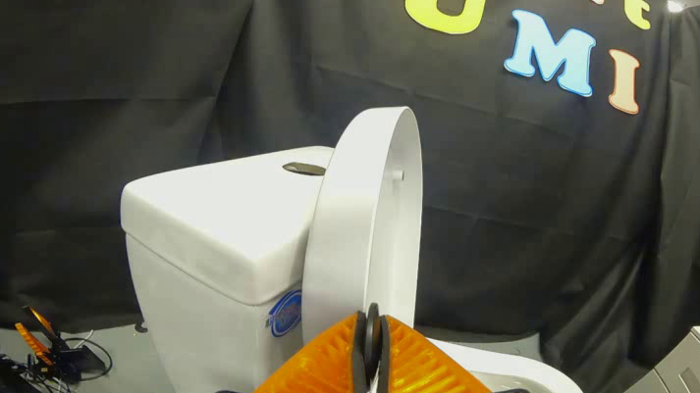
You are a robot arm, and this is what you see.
How much distance lies between pixel [576, 74] and pixel [241, 8], point to point? Report lengths in cm. Round it. Answer: 120
How long would a straight line from pixel [535, 76] to pixel [580, 356] be? Report lengths in cm. Round it. Answer: 126
In this picture, how far from the camera is pixel [241, 8]? Report lengths in cm. Round it. Answer: 83
